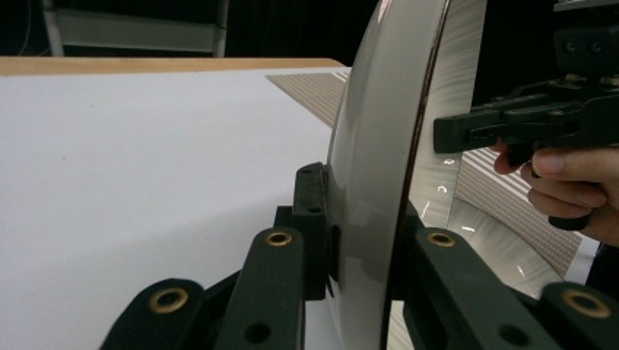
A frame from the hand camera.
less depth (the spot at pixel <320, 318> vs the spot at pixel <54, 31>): the spot at pixel <320, 318>
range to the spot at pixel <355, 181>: 7.2 cm
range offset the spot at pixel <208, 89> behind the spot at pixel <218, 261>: 20.0 cm
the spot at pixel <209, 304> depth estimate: 6.5 cm
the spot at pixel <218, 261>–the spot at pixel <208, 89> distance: 27.4 cm
